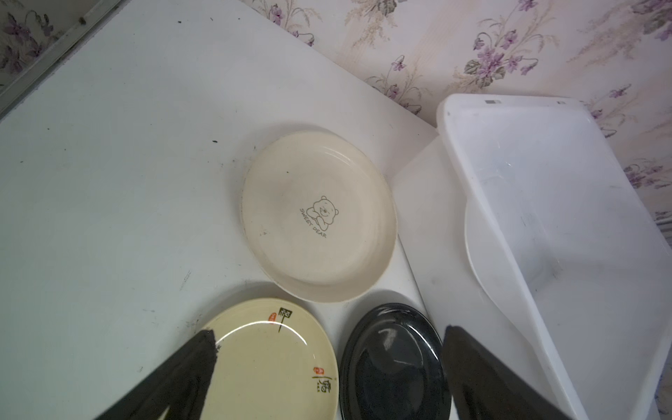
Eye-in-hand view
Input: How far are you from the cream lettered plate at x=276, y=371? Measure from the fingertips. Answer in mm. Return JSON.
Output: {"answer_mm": 176}
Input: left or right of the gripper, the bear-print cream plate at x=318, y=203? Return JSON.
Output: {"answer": "left"}
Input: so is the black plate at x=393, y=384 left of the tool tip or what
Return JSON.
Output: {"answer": false}
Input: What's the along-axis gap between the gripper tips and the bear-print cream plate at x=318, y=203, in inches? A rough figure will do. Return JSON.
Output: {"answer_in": 9}
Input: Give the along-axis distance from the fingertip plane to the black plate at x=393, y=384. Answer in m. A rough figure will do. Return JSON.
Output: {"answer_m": 0.09}
